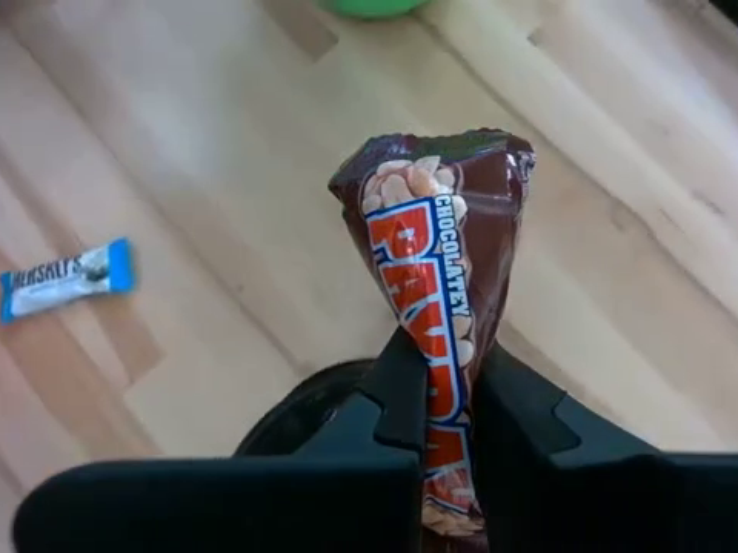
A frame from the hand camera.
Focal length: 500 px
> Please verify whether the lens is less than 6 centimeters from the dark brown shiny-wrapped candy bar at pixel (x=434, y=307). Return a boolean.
False
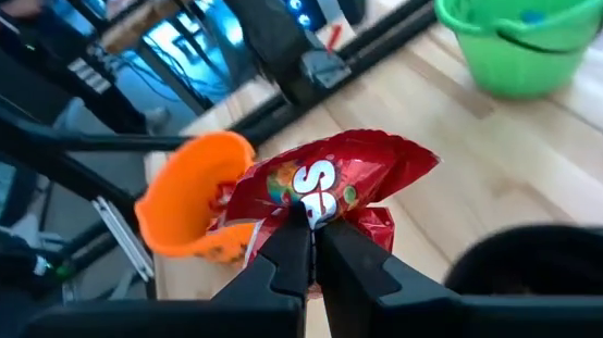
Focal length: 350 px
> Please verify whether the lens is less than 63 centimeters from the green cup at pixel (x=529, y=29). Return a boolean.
True
